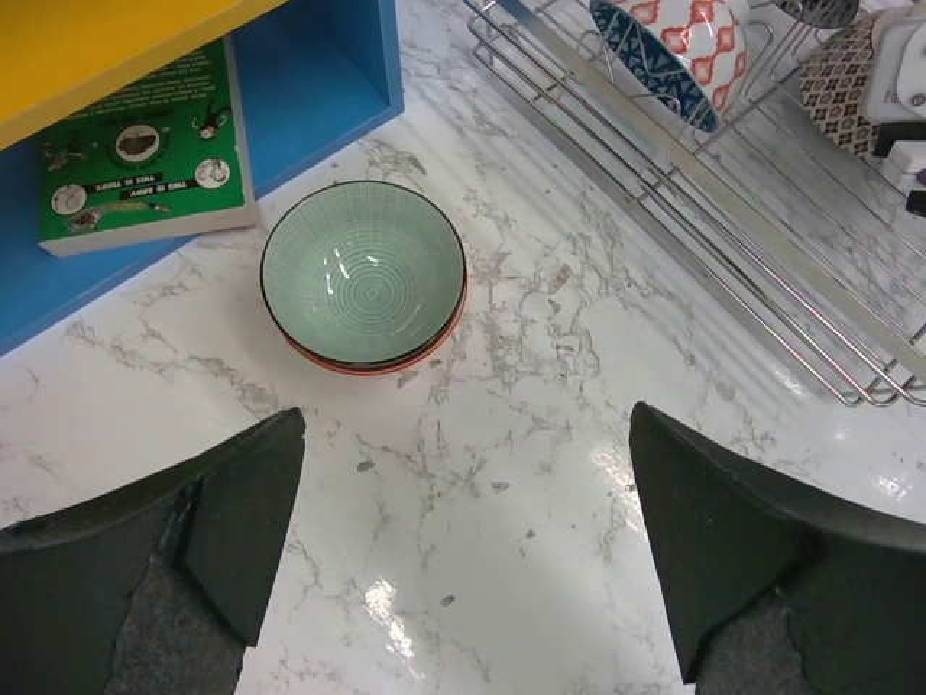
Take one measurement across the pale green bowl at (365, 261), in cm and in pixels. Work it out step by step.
Physical span ≈ 11.2 cm
Edge pixels: (262, 273), (465, 273)
Span in pixels = 465 − 262 = 203 px
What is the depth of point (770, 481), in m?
0.093
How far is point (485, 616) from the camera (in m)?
0.333
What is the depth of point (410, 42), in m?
0.455
